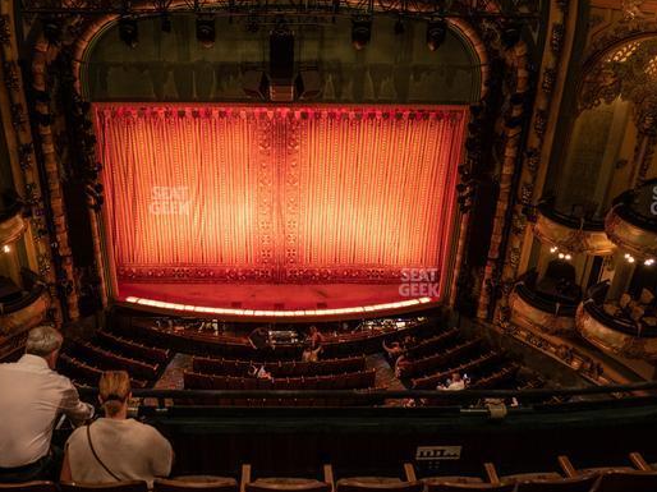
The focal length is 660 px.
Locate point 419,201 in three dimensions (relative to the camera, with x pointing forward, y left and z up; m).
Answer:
(13.90, -1.92, 0.95)

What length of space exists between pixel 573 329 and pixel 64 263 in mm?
9132

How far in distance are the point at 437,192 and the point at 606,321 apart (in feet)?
15.5

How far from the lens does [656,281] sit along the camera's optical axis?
428 inches

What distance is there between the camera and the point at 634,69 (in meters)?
10.2

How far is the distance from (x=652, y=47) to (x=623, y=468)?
7.56 meters

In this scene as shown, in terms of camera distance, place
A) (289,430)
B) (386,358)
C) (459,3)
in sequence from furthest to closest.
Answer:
(386,358), (459,3), (289,430)

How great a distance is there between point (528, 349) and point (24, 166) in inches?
373

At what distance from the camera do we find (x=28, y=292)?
11226 millimetres

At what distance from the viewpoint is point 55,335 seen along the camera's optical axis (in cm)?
380

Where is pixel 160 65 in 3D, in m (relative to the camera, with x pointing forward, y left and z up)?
(11.23, 2.94, 3.15)

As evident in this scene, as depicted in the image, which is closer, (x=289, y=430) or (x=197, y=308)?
(x=289, y=430)

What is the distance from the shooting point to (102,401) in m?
3.61

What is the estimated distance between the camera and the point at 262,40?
1121cm

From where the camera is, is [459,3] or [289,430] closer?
[289,430]

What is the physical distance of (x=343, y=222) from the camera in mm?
14211

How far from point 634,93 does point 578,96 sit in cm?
82

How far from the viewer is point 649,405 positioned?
4518 mm

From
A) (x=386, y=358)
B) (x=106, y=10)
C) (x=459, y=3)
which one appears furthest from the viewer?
(x=386, y=358)

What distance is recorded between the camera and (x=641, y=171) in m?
10.8

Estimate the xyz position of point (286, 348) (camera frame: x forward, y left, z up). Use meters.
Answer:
(12.18, 0.78, -1.89)

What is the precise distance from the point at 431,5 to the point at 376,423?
7.98 metres
